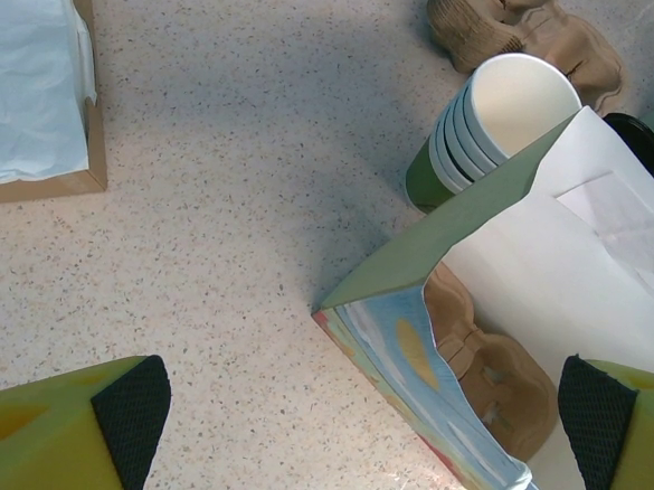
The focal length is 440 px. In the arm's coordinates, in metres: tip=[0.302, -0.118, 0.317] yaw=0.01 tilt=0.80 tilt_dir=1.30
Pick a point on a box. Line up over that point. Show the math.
Box: at (45, 77)
Going straight down, the gripper lands at: (270, 358)
Gap right in the image ≈ -0.187 m
Gap up in the image ≈ 0.204 m
Image right, in the arm's axes = (cos(yaw), sin(yaw)) = (cos(0.01), sin(0.01)) = (1.000, 0.010)
Image up, in the arm's axes = (-sin(yaw), cos(yaw)) = (-0.010, 1.000)
Move = gap right × image right + gap up × image up = -0.187 × (1.000, 0.010) + 0.204 × (-0.010, 1.000) = (-0.189, 0.202) m
New position = tip + move = (0.302, -0.118) + (-0.189, 0.202) = (0.113, 0.084) m
Distance to move = √((-0.189)² + 0.202²) = 0.277 m
Lined up before moving (within 0.02 m)? 0.277 ≥ 0.02, so no
